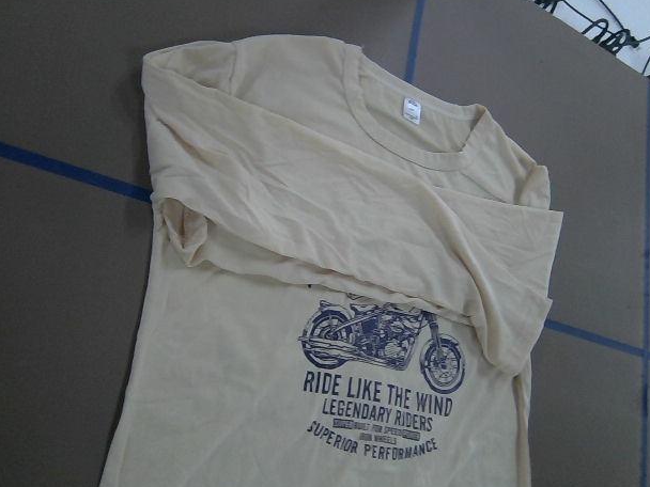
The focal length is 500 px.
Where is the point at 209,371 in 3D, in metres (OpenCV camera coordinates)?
(-0.088, 0.097, 0.376)

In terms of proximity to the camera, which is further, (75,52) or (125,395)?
(75,52)

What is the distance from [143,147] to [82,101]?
53 millimetres

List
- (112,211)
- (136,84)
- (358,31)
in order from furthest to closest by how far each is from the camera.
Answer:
1. (358,31)
2. (136,84)
3. (112,211)

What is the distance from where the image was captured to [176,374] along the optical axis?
365 millimetres

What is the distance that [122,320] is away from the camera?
0.356 meters

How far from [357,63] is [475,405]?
1.155 feet

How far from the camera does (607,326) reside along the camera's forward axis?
595mm

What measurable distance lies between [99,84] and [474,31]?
41.4 cm

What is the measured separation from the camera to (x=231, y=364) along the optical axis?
0.384m

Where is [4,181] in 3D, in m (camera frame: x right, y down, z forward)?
(-0.218, -0.043, 0.336)

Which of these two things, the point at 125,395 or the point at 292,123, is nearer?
the point at 125,395

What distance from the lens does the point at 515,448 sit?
1.630ft

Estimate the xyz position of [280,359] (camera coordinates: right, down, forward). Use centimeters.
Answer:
(-3.6, 9.4, 40.3)

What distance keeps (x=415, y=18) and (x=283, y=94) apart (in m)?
0.193

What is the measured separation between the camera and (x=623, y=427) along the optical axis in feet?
1.894

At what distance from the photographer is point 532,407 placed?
52.0 cm

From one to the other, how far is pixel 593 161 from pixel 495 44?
0.199 m

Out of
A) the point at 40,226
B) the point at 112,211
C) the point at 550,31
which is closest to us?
the point at 40,226

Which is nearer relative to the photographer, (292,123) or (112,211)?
(112,211)

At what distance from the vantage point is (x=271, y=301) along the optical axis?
408 millimetres

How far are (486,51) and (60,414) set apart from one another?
555 millimetres

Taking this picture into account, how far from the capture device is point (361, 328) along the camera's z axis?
1.453 feet
